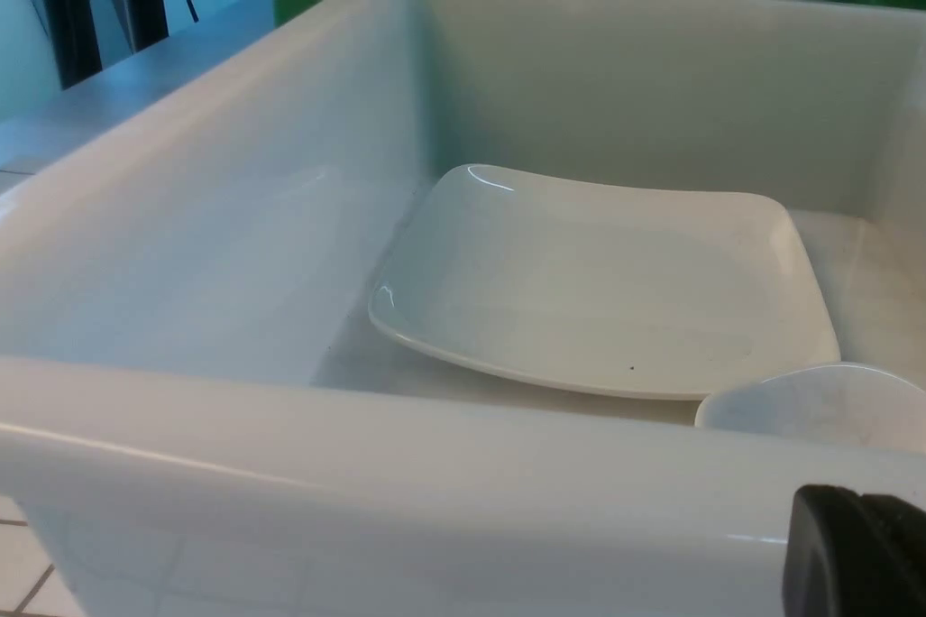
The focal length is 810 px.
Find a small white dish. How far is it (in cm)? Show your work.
Pixel: (569, 285)
Opposite edges: (385, 262), (826, 310)
Span in the image = sqrt((826 - 385)**2 + (310 - 262)**2) = 444 px
Actual span ~ 26.2 cm
Depth = focal length * actual span / span in the image = 810 * 26.2 / 444 = 47.8 cm
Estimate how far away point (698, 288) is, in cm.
48.9
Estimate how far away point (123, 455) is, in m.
0.143
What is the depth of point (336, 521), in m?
0.140
